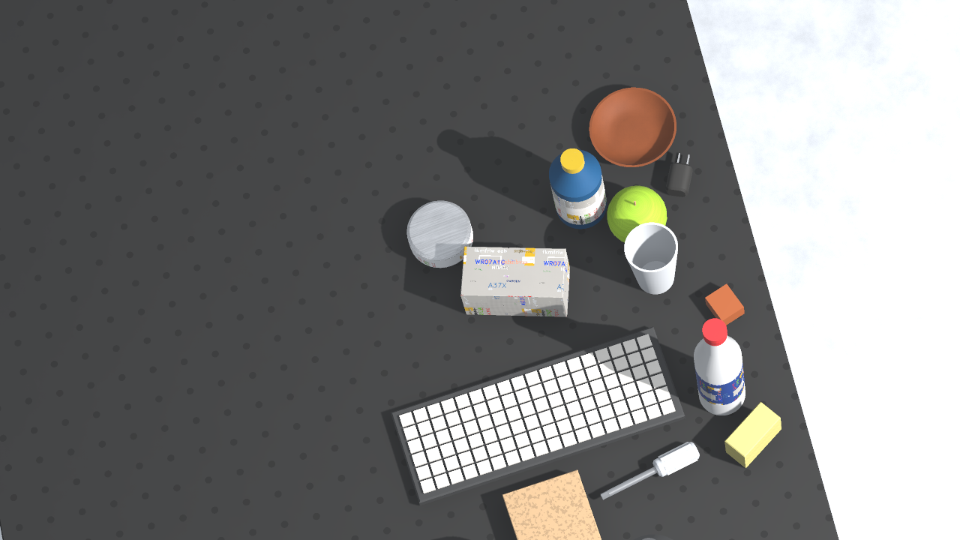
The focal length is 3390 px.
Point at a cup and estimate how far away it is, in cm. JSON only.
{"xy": [652, 256], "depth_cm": 442.1}
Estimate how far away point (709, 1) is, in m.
5.351
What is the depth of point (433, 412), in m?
4.372
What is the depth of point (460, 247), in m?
4.435
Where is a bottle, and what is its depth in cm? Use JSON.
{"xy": [719, 370], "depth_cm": 420.7}
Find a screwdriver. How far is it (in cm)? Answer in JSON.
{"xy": [661, 466], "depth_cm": 430.4}
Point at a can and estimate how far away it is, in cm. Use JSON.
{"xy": [439, 234], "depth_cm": 444.4}
